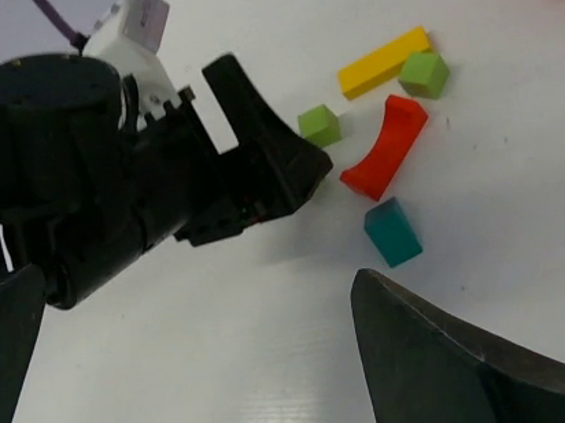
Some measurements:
Along the image's vertical axis, the red arch is displaced from the teal block at (392, 232) in this direction: up.
Sideways direction for the red arch to reach alignment with the gripper, in image terms: left.
Horizontally, the gripper falls on this side of the teal block at (392, 232) in the photo: left
